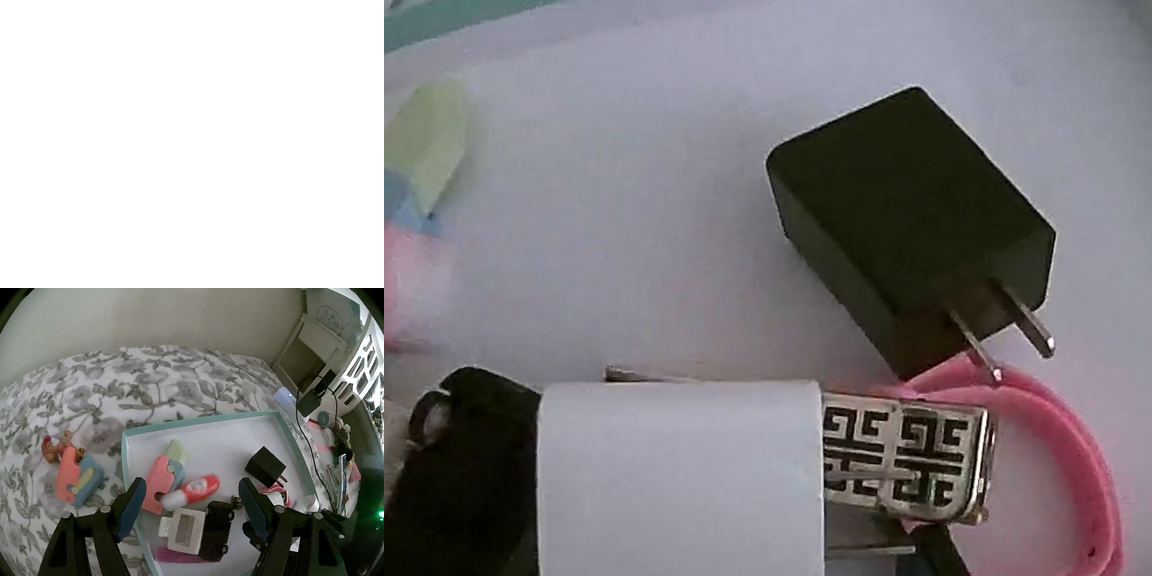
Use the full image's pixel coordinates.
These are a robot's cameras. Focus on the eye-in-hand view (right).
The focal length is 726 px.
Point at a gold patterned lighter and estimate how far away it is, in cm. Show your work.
Pixel: (902, 467)
Endpoints: (899, 521), (910, 399)
Apparent size = sqrt((910 - 899)**2 + (521 - 399)**2) = 122 px
True size ~ 2.1 cm
Distance = focal length * true size / apparent size = 726 * 2.1 / 122 = 12.5 cm
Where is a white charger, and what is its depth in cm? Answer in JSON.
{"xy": [678, 520], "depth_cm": 9.9}
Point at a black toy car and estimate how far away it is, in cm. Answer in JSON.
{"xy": [443, 520], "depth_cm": 13.9}
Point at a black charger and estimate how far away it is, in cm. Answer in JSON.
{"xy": [907, 226], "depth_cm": 13.4}
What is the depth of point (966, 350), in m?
0.142
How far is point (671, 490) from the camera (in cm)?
10.0
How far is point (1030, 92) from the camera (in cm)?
18.1
